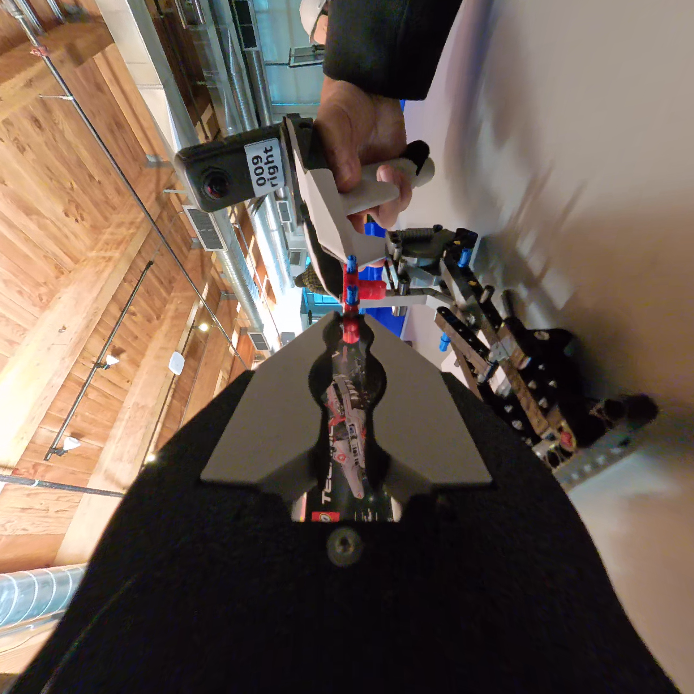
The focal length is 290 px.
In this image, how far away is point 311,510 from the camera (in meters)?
0.316

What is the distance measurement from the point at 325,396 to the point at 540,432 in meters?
0.305

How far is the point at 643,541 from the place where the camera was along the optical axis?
0.088 meters

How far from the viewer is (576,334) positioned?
11.4cm

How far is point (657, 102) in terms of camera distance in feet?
0.276

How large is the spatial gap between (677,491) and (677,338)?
1.62 inches

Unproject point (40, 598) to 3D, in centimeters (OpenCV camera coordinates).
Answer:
(-180.2, 147.8, 171.2)

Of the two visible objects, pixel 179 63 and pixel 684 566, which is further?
pixel 179 63

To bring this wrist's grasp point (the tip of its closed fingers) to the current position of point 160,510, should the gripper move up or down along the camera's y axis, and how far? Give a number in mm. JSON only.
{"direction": "down", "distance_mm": 47}

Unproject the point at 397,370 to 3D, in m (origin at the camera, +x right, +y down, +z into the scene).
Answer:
(0.017, 0.008, 0.097)

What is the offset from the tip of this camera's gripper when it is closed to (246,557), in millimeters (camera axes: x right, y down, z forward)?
(-17, 50, -104)

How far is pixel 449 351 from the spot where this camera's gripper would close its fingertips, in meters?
0.148

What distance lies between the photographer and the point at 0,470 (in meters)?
1.870

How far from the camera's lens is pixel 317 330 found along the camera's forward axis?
0.117 metres

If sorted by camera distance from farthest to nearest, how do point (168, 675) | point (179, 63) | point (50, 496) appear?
1. point (179, 63)
2. point (50, 496)
3. point (168, 675)

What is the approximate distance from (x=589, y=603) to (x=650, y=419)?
0.193 ft

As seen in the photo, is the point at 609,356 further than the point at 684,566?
Yes

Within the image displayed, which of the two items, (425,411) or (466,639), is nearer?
(466,639)

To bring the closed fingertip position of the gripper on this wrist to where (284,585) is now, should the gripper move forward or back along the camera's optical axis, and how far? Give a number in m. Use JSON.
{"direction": "back", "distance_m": 0.107}

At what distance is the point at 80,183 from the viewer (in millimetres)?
2801

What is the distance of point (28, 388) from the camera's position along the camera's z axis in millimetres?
2118

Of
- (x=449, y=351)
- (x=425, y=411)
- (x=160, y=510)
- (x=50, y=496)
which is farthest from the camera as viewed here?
(x=50, y=496)

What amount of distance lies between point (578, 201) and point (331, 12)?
0.210 metres

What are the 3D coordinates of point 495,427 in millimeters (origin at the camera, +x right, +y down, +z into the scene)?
(39, 21, 77)

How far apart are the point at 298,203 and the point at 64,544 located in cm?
398.0

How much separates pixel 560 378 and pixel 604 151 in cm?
8.1

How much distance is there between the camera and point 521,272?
15.2cm
